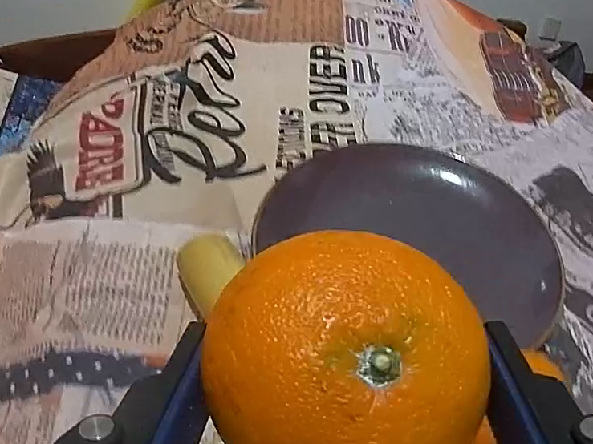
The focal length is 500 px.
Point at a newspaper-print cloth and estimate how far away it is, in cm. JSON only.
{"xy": [34, 294], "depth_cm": 25.0}
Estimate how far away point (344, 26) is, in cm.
59.9
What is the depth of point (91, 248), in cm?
27.0
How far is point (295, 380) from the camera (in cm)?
8.2
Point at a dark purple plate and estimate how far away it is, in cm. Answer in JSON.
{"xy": [426, 199], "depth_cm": 34.7}
